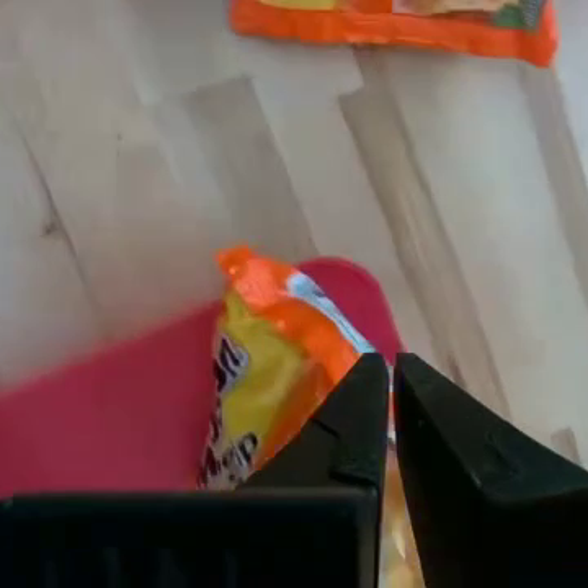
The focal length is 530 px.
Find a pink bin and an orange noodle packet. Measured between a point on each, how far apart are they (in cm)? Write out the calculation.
Pink bin: pixel (100, 427), depth: about 21.3 cm
Orange noodle packet: pixel (481, 26), depth: about 20.1 cm
Gap in the image plane: about 21.6 cm
Depth gap = 21.3 - 20.1 = 1.2 cm
Straight-line distance = sqrt(gap in the image plane^2 + depth gap^2) = sqrt(21.6^2 + 1.2^2) = 21.6 cm
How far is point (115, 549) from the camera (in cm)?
3.5
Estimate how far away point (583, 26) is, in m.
0.23
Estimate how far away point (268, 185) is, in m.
0.22
